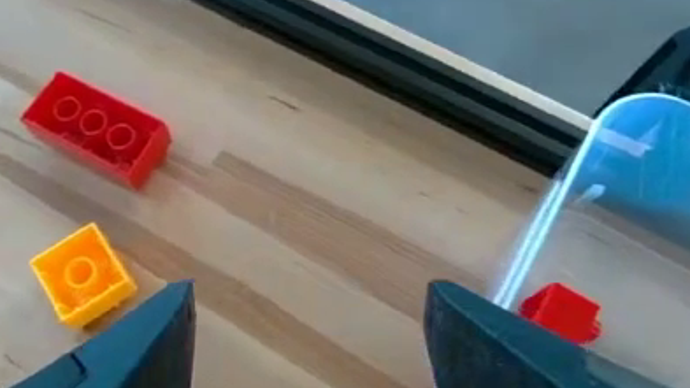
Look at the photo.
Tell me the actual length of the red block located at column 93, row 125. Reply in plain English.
The real-world length of the red block located at column 93, row 125 comes to approximately 67 mm.
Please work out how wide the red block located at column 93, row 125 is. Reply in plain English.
The real-world width of the red block located at column 93, row 125 is close to 34 mm.
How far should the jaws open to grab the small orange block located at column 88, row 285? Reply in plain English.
The true width of the small orange block located at column 88, row 285 is 32 mm.
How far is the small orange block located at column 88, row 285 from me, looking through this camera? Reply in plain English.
The picture puts the small orange block located at column 88, row 285 at a depth of 241 mm.
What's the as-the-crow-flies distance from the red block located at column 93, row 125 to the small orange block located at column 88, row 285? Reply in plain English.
A straight line from the red block located at column 93, row 125 to the small orange block located at column 88, row 285 would be 81 mm long.
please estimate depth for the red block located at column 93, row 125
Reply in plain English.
The depth at the red block located at column 93, row 125 is 275 mm.
